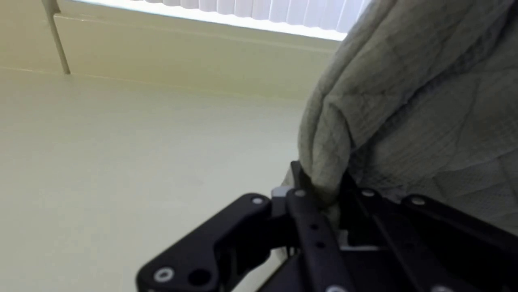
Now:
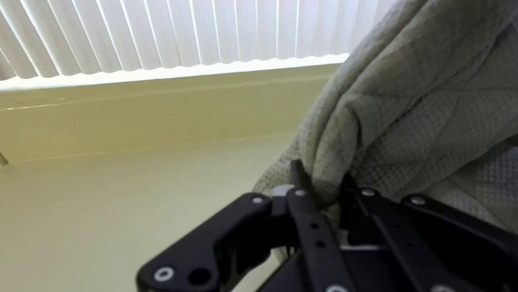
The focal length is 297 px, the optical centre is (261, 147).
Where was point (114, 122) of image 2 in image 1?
[176, 56]
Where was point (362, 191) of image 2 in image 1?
on the gripper
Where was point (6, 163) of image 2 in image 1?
[68, 73]
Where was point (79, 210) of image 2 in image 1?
[135, 124]
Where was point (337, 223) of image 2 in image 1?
on the gripper
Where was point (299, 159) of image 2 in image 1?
on the gripper
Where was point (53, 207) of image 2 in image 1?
[111, 117]
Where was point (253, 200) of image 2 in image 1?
on the gripper
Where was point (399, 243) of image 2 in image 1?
on the gripper
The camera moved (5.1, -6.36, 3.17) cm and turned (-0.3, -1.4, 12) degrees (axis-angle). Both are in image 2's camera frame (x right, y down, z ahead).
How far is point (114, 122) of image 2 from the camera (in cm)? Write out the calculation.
Match in image 1: (176, 56)
Lens distortion: small
Corrected for the turn = (176, 56) rotated by (0.3, 1.4, -12) degrees = (167, 74)
Disparity in x = 167 - 114 = 53 px
Pixels from centre = 167 - 261 = -94 px
Depth = (focal length * move right - pixels from centre * move ahead) / disparity = (297 * 5.1 - (-94) * 3.17) / 53 = (1514.7 - (-297.98)) / 53 = 1812.68 / 53 = 34.2 cm
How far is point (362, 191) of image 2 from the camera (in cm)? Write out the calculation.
Match in image 1: it moves with the camera, so can't triangulate
Depth ≈ 12.9 cm
